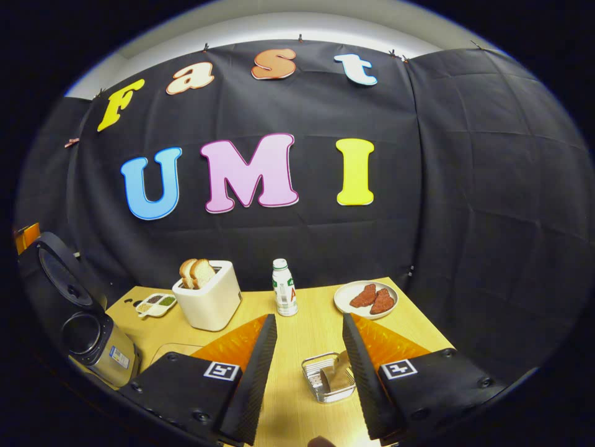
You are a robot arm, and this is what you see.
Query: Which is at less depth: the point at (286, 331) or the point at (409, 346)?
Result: point at (409, 346)
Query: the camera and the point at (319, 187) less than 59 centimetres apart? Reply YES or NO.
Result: NO
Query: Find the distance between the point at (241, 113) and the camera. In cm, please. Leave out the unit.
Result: 65
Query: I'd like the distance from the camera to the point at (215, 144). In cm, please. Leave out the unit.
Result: 66
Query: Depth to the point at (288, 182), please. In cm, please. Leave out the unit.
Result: 73
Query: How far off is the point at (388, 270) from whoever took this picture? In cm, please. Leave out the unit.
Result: 86
